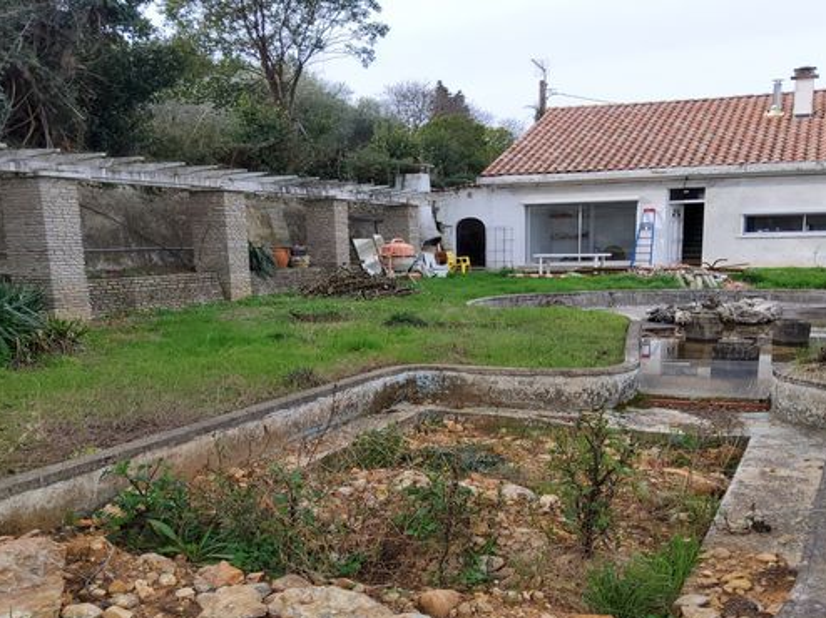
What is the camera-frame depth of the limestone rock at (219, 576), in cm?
358.6
